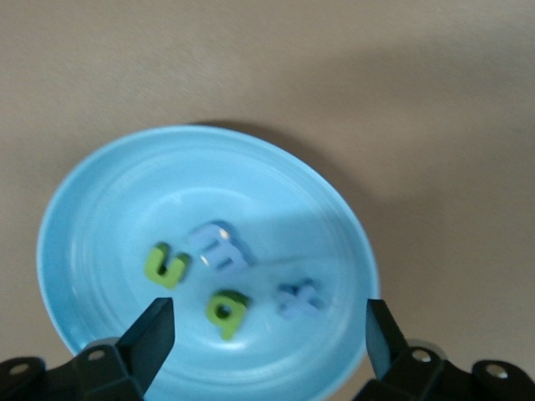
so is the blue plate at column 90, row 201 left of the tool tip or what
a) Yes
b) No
a
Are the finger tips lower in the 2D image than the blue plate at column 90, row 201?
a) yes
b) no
a
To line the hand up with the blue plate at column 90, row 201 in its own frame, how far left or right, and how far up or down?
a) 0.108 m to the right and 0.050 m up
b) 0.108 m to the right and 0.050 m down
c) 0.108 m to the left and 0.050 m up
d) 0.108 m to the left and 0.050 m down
c
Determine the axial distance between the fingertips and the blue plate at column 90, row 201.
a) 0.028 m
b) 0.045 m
b
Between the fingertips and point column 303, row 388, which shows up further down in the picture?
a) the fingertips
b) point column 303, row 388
b
